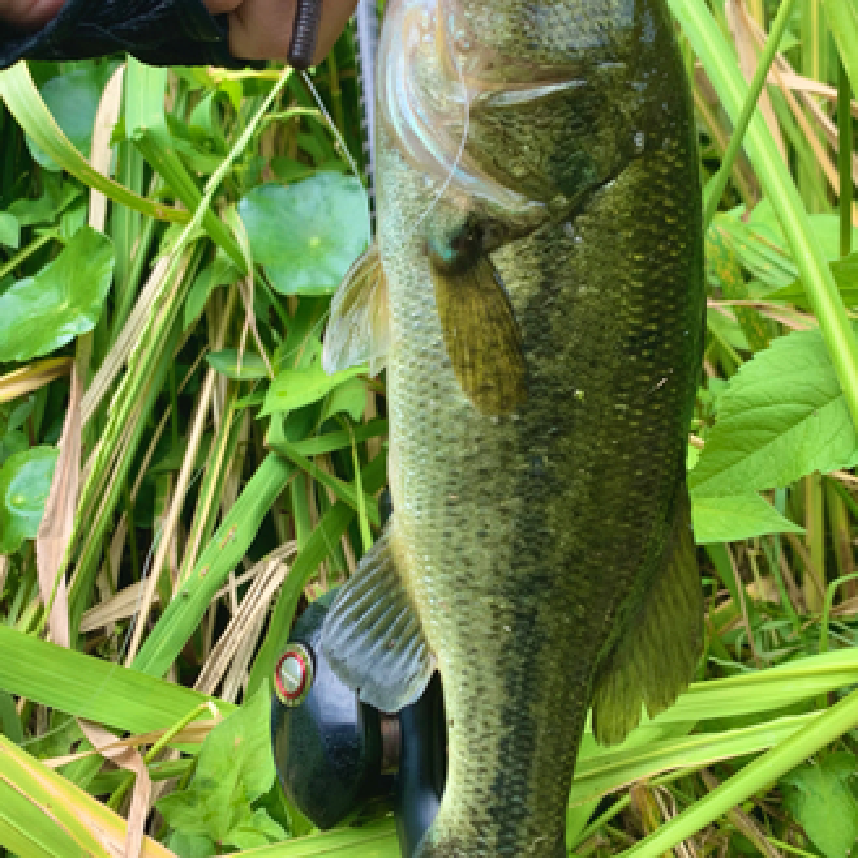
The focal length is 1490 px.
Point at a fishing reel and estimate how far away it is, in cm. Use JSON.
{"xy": [353, 741], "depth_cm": 40.9}
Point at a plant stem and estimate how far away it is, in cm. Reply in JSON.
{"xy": [781, 22], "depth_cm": 44.1}
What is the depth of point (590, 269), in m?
0.383
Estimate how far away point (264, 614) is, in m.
0.550
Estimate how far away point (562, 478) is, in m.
0.391
